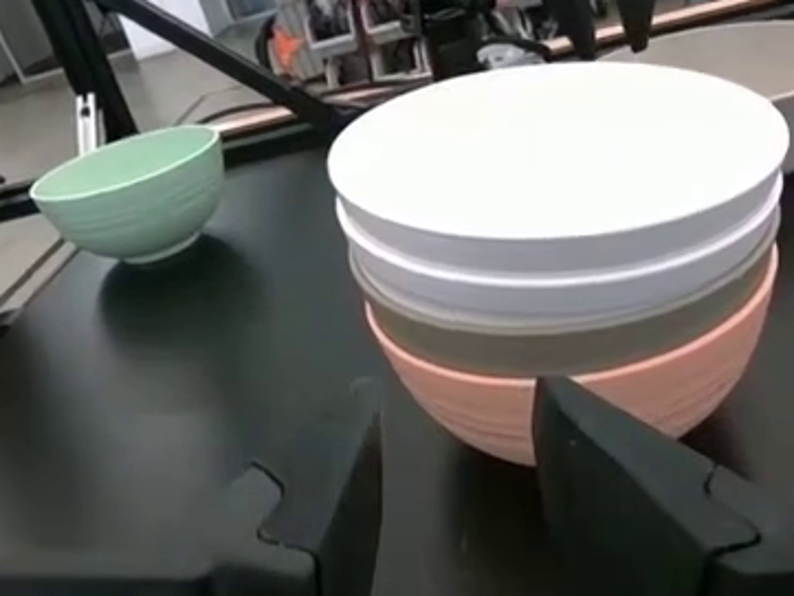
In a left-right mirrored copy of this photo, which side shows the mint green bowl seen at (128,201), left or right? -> Right.
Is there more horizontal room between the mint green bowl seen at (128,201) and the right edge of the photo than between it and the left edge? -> Yes.
